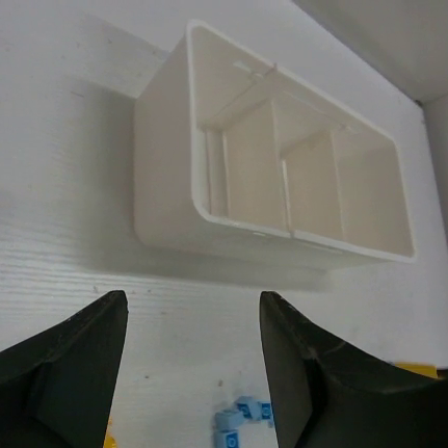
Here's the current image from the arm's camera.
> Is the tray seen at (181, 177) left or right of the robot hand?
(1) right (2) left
2
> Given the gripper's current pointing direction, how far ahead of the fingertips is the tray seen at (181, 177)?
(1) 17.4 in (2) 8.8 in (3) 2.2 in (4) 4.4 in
4
